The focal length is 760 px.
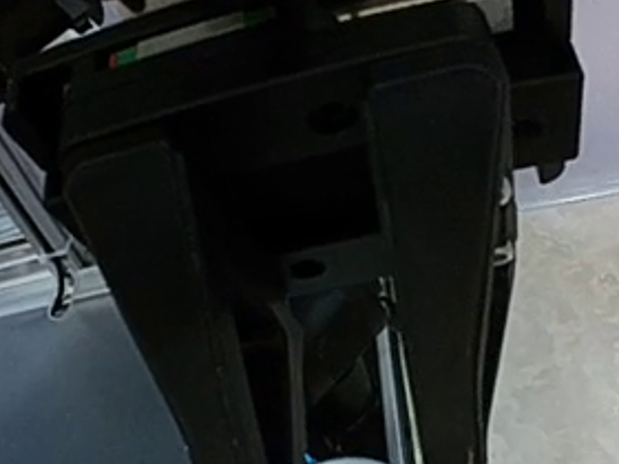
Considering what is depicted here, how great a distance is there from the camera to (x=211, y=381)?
102 millimetres

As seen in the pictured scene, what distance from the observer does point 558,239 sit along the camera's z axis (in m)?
0.583

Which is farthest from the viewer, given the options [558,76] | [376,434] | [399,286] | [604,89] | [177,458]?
[604,89]

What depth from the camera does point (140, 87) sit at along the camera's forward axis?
0.383 feet

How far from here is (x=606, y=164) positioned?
637 millimetres

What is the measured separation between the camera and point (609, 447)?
1.481 feet

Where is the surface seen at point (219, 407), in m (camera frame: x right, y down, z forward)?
(-0.012, 0.024, 0.101)

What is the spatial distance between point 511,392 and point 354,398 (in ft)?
0.376

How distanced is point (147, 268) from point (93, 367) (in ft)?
1.777

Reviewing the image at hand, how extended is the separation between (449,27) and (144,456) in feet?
1.625

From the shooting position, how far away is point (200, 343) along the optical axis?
0.104m

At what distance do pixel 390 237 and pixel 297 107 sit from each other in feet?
0.088

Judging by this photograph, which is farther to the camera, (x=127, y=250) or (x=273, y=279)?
(x=273, y=279)

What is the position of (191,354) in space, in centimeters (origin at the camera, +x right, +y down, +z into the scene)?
(-1.7, 1.7, 10.4)

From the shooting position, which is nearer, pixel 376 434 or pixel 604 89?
pixel 376 434

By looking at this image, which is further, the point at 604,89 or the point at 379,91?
the point at 604,89

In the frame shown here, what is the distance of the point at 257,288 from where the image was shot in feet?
0.450

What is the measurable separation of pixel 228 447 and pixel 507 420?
0.423 metres

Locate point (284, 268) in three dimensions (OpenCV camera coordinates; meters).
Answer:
(-0.005, 0.007, 0.151)

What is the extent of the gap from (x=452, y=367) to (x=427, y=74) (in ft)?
0.135

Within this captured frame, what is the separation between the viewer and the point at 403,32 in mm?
110

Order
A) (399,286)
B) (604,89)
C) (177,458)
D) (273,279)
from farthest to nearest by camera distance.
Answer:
(604,89)
(177,458)
(273,279)
(399,286)

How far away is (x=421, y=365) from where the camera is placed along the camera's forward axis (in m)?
0.097
